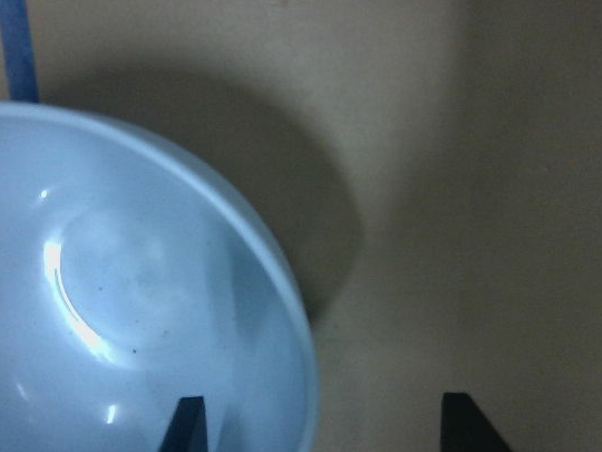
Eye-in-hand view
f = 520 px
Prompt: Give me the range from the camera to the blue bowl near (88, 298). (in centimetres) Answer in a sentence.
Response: Looking through the camera, the blue bowl near (88, 298) is about 19.2 cm away.

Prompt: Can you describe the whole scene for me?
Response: A smooth, shiny, pale blue-white bowl sits at the left, partly cut off by the frame, on a plain brownish-grey surface. A strip of blue shows in the top left corner, and two dark gripper tips poke in at the bottom edge. The rest of the surface is bare apart from shadows.

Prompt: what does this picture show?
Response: A close view from above of a pale bluish bowl on a plain brownish surface, with two dark gripper tips at the bottom edge.

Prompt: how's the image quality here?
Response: It's dim and a bit soft, with bright glare spots on the glossy surface at the left.

